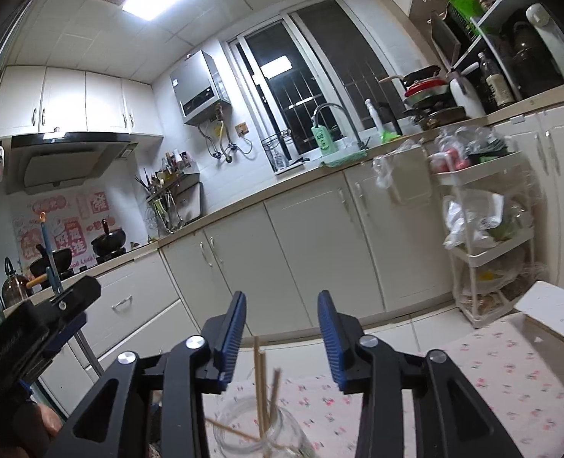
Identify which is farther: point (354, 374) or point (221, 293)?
point (221, 293)

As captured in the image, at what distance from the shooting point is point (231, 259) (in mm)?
1156

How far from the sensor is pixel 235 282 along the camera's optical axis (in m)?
1.18

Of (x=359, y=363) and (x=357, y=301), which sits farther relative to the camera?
(x=357, y=301)

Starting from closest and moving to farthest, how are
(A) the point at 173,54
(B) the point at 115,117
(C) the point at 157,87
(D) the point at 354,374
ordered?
(D) the point at 354,374, (B) the point at 115,117, (A) the point at 173,54, (C) the point at 157,87

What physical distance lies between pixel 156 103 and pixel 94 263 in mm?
1501

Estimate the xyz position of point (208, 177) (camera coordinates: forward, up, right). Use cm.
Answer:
(170.9, 39.8, -56.1)

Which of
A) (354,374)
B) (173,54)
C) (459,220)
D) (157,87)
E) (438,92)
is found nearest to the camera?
(354,374)

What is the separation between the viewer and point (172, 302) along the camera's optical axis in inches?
49.11

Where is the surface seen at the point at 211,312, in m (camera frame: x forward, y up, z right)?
(1.291, -0.495, -0.424)

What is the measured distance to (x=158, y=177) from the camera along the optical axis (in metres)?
1.71

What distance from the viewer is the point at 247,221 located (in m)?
1.08

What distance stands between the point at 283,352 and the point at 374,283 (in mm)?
580

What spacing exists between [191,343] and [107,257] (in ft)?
4.95

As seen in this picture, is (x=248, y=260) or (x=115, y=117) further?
(x=115, y=117)

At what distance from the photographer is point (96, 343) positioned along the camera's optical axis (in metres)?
0.71

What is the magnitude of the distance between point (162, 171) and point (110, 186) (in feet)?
1.62

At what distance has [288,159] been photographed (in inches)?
63.44

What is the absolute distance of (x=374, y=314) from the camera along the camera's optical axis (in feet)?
3.27

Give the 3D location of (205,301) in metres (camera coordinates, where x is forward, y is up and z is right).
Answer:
(1.278, -0.420, -0.450)

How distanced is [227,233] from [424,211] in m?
0.89

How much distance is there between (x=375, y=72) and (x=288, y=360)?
189.4 cm

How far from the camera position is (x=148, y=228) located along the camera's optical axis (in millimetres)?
1797
